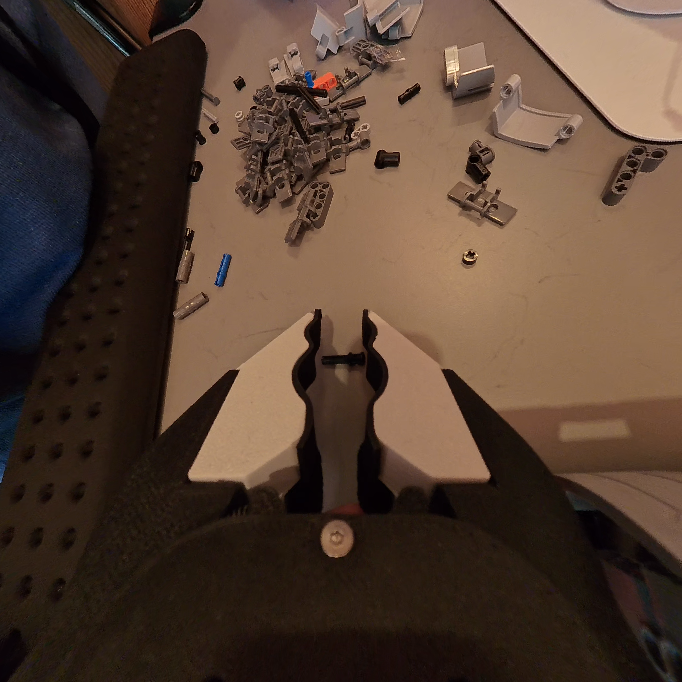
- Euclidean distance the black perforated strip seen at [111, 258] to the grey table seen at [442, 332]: 23.0 centimetres
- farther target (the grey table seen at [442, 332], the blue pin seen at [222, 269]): The blue pin
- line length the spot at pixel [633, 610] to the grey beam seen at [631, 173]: 18.1 centimetres
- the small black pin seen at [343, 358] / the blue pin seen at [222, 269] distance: 11.0 centimetres
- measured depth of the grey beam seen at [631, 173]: 14.2 centimetres
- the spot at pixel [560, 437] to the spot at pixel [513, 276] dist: 8.0 centimetres
